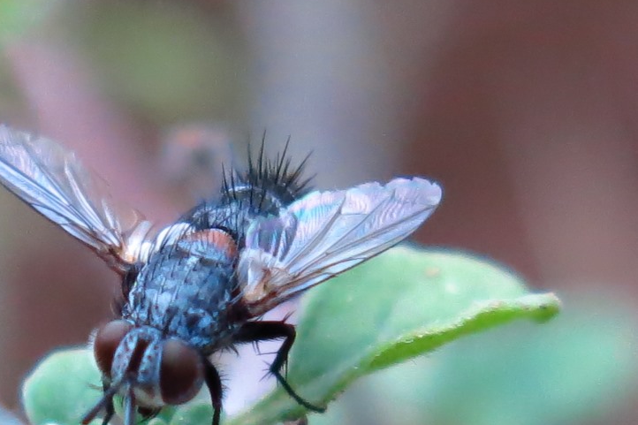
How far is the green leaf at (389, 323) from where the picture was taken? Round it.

Roughly 2 inches

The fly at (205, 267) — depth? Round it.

Roughly 2 inches

